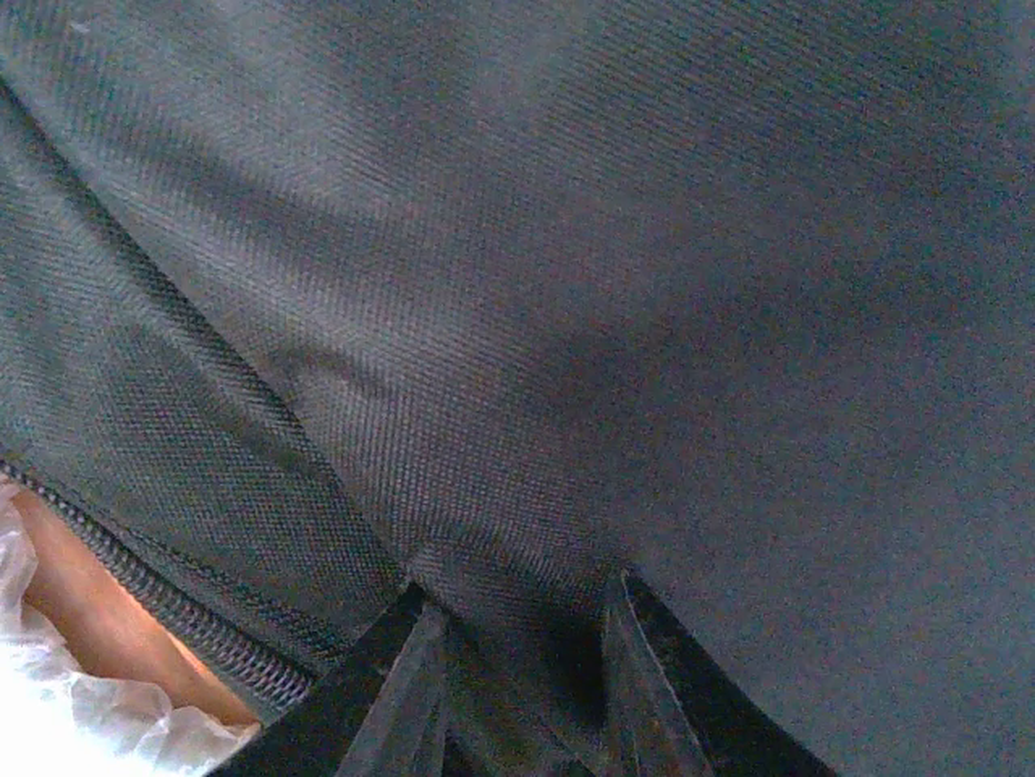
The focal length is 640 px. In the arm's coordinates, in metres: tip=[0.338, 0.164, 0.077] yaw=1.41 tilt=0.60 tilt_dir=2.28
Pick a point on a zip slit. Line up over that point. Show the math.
Zip slit: pixel (270, 679)
Going straight down, the gripper lands at: (515, 603)
Gap right in the picture ≈ -0.035 m
Gap up in the picture ≈ -0.014 m
Picture right, in the arm's axes = (cos(yaw), sin(yaw)) = (cos(1.41), sin(1.41)) = (0.160, 0.987)
Picture up, in the arm's axes = (-sin(yaw), cos(yaw)) = (-0.987, 0.160)
Move = gap right × picture right + gap up × picture up = -0.035 × (0.160, 0.987) + (-0.014) × (-0.987, 0.160) = (0.008, -0.037) m
Goal = tip + move = (0.338, 0.164) + (0.008, -0.037) = (0.346, 0.127) m
Distance to move = √(0.008² + (-0.037)²) = 0.038 m
Lined up to begin with (within 0.02 m)? 0.038 ≥ 0.02, so no
